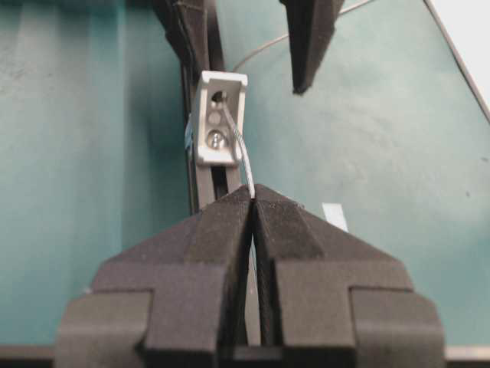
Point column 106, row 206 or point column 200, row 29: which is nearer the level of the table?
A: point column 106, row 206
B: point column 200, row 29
A
